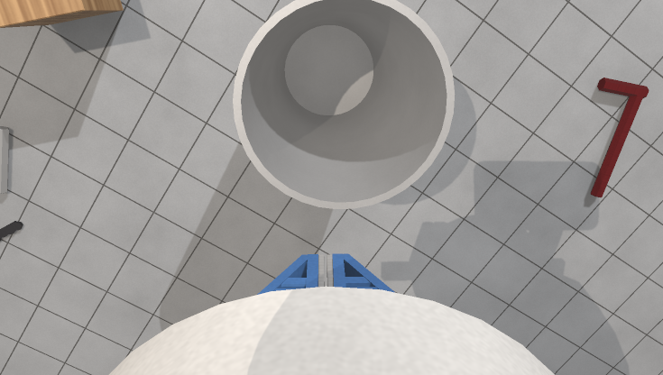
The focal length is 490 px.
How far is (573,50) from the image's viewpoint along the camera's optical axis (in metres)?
0.295

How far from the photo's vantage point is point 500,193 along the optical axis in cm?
32.4

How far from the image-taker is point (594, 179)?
0.325m

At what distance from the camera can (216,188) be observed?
31.2 cm

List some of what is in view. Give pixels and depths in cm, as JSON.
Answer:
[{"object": "cup", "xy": [344, 98], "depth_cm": 29.3}, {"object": "hex key", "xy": [621, 127], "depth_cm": 30.7}]

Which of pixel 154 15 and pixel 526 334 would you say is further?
pixel 526 334

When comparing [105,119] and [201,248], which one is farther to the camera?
[201,248]

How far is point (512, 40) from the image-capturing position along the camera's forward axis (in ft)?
0.953

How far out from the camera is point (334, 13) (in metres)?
0.221

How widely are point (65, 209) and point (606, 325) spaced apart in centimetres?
38.9

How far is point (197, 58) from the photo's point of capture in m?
0.284

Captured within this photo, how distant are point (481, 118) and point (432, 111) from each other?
120 mm

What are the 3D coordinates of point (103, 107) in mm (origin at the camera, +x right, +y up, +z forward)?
(-138, 48, 290)

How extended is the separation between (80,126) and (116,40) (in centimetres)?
5.8

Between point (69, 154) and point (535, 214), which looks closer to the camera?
point (69, 154)

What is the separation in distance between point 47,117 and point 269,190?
141 mm

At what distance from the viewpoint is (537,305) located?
356 millimetres

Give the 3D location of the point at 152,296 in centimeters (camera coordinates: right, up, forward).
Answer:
(-12.4, -7.5, 33.7)
